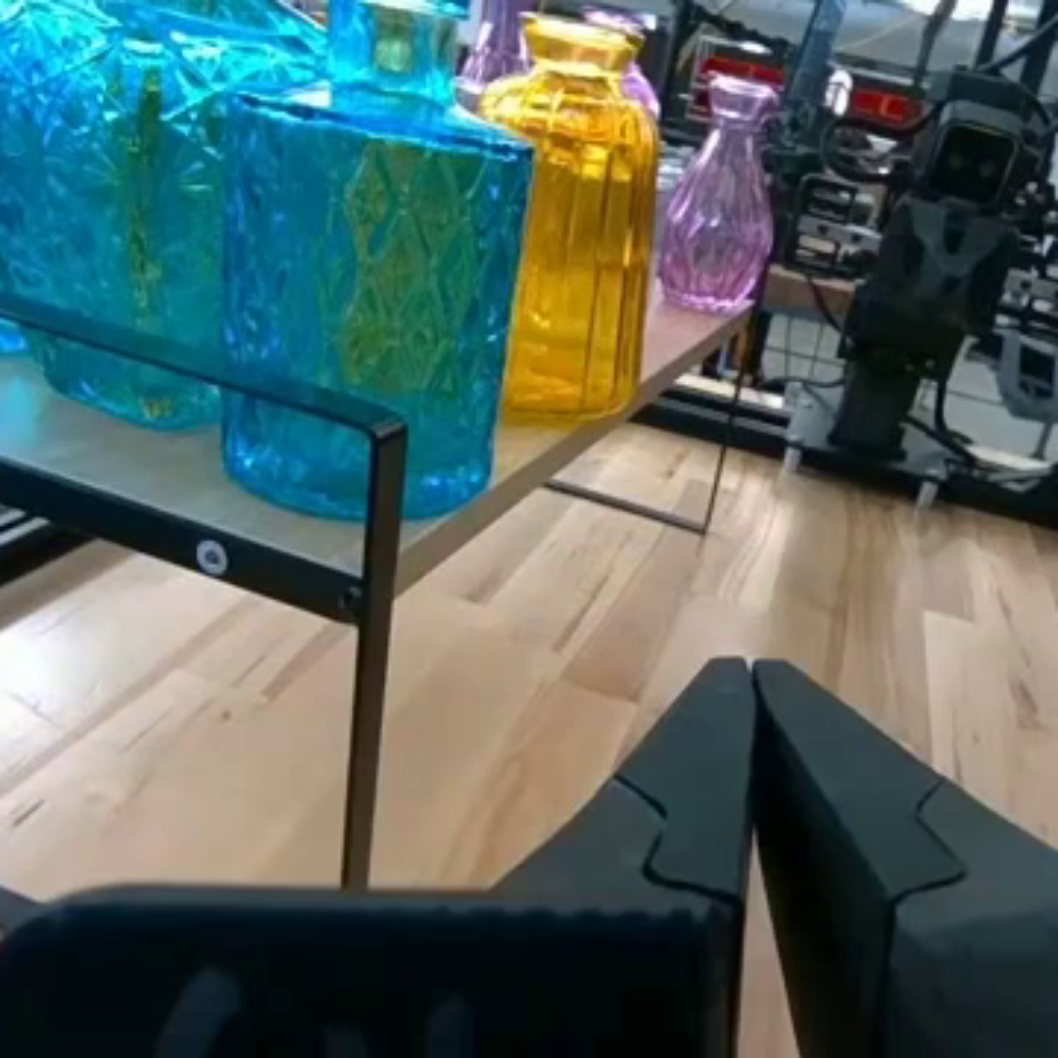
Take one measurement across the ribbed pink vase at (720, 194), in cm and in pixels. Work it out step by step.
True span ≈ 4.6 cm
Opposite edges: (684, 181), (770, 212)
Span in the image = √((770 − 684)² + (212 − 181)²) = 91 px
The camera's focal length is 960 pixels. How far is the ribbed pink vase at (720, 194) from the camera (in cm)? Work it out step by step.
Depth = focal length × true span ÷ span in the image = 960 × 4.6 ÷ 91 = 48.5 cm
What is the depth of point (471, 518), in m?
0.23
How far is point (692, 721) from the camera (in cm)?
8.6
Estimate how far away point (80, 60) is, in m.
0.19
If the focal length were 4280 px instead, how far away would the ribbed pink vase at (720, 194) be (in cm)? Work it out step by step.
Depth = focal length × true span ÷ span in the image = 4280 × 4.6 ÷ 91 = 216.4 cm
